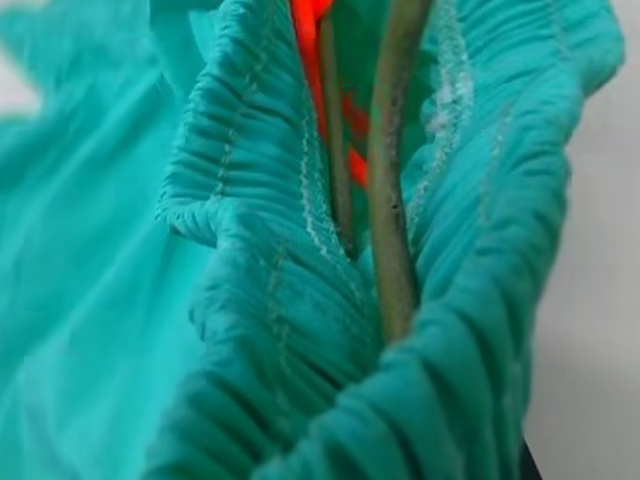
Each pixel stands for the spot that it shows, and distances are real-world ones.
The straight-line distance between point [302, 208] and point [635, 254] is 16.9 cm.
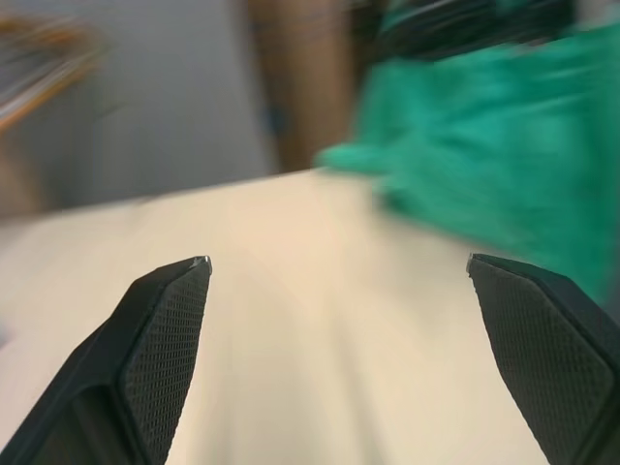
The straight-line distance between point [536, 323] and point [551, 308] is 0.6 cm.
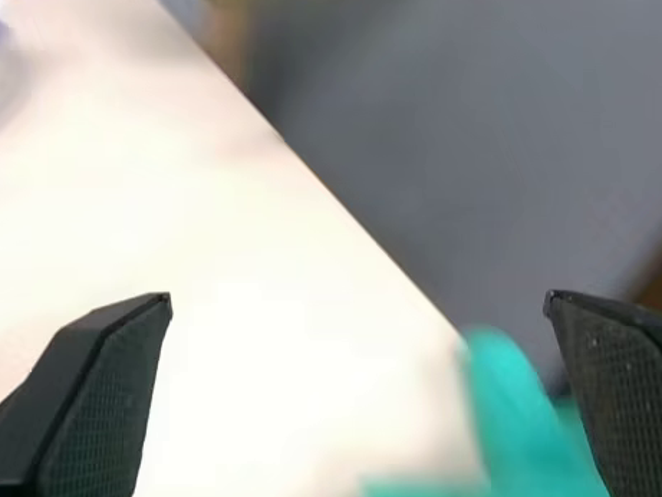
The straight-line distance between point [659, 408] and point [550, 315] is 3.3 cm.
